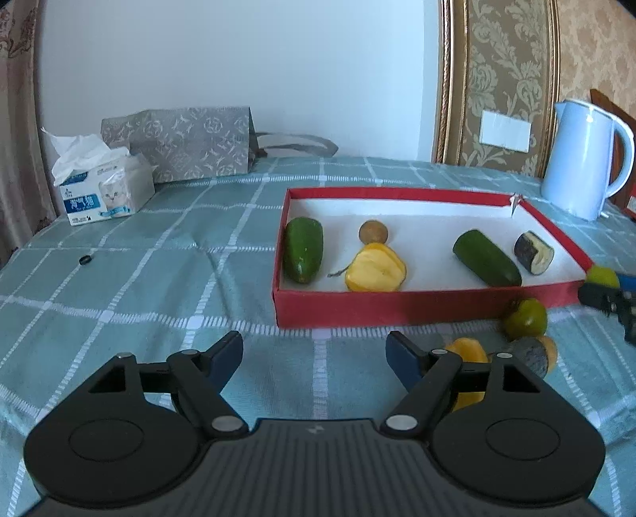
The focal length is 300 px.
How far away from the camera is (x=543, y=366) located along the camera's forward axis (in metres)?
0.13

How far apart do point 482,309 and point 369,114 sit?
0.67 m

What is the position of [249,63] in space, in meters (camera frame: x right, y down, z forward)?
(-0.169, -0.518, 0.623)

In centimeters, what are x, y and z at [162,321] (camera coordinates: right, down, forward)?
(-11.5, 4.2, 20.1)

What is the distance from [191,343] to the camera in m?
0.18

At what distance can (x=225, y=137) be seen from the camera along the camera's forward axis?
453 millimetres

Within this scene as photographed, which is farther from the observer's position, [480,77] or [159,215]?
[480,77]

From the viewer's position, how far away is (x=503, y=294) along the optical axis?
0.18m

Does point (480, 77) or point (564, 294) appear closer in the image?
point (564, 294)

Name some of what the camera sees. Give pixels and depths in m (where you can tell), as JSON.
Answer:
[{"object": "small brown fruit", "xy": [373, 232], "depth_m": 0.271}, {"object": "small black ring", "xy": [84, 261]}, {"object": "red box", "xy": [417, 306], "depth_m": 0.190}, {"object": "grey patterned bag", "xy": [179, 143], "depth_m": 0.440}, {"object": "tissue box", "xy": [103, 193], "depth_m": 0.333}, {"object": "pale blue kettle", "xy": [584, 159]}]

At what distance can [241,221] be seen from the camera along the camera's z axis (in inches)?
13.39

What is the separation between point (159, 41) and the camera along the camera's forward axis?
1.825ft

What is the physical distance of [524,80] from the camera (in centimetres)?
53.8

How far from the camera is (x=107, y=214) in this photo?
35.5 cm

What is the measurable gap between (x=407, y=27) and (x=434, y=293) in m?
0.77

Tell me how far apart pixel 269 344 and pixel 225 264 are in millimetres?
106

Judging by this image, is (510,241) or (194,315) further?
(510,241)

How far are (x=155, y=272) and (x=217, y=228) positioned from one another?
0.317ft
